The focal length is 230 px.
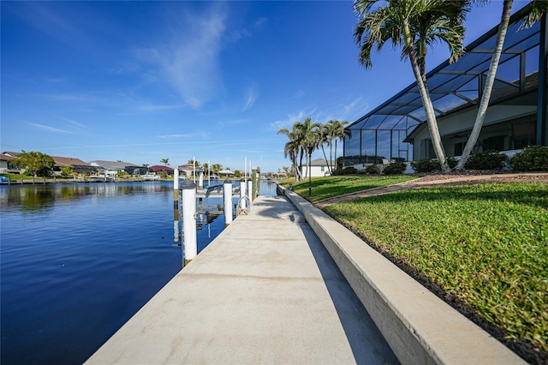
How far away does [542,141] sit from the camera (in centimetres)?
917

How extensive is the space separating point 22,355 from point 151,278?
8.43 ft

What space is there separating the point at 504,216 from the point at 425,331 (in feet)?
10.8

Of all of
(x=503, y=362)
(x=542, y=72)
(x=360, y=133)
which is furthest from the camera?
(x=360, y=133)

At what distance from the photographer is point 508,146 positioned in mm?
14008

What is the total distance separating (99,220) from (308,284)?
44.0ft

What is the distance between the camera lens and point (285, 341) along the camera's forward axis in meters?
2.24

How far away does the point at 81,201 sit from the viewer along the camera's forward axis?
1980cm

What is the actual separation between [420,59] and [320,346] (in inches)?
525

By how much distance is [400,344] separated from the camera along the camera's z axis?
6.34ft

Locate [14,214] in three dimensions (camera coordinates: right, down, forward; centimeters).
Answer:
(-1564, 194, 1364)

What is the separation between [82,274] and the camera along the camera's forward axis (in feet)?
19.3

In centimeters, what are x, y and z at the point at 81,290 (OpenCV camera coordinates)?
(-433, 242, 509)

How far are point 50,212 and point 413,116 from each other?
93.5 feet

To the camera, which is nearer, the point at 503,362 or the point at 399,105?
the point at 503,362

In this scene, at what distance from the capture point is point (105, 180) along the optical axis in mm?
61125

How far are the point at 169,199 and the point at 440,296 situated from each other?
80.5 feet

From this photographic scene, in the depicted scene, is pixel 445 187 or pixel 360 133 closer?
pixel 445 187

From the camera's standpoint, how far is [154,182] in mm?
73938

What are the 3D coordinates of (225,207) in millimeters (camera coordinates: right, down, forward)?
(-1762, 920, 8227)

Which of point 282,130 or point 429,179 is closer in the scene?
point 429,179

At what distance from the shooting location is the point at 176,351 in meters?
2.09

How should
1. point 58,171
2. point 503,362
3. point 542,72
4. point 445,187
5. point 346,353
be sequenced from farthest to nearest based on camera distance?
point 58,171 > point 542,72 > point 445,187 > point 346,353 > point 503,362
